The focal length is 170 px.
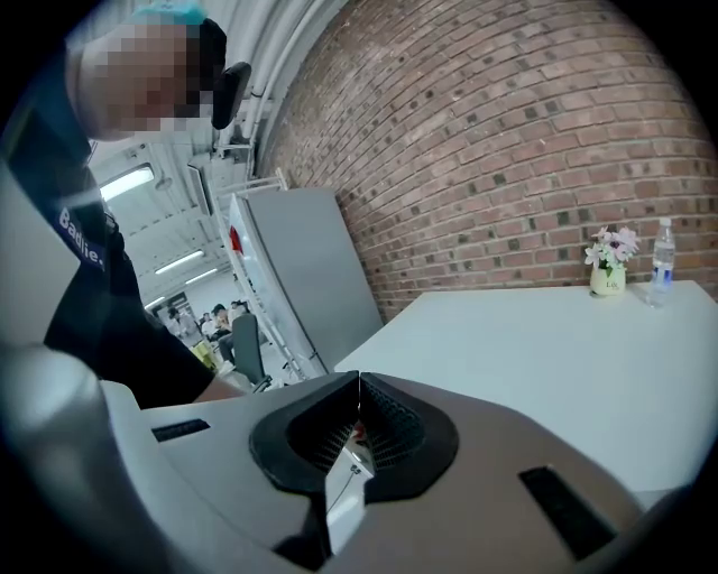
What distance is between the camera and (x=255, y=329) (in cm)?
84.3

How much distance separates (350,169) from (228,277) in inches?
178.23

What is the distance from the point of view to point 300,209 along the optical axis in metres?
0.807

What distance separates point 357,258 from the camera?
1028mm

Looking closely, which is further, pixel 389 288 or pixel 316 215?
pixel 389 288

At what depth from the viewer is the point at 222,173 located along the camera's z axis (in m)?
1.457

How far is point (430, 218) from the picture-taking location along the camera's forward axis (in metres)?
0.681

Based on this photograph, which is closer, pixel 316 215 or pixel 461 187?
pixel 461 187

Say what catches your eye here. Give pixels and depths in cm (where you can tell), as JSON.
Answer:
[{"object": "brick wall", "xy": [505, 146]}, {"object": "small pot", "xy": [609, 283]}, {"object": "grey cabinet", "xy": [309, 280], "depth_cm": 82.8}, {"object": "clear bottle", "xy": [664, 265]}]

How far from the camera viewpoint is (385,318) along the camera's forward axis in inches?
47.27

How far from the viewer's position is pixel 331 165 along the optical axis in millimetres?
935

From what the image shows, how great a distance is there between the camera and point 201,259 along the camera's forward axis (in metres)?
3.315

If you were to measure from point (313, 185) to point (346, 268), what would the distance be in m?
0.723

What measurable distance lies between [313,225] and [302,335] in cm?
56.7

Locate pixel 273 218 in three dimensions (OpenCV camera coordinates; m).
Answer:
(-0.407, -0.323, 0.722)

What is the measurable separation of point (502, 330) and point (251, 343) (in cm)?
112.9

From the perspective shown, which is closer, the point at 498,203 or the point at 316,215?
the point at 498,203

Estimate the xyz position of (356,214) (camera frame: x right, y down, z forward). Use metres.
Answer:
(-0.021, -0.434, 0.983)
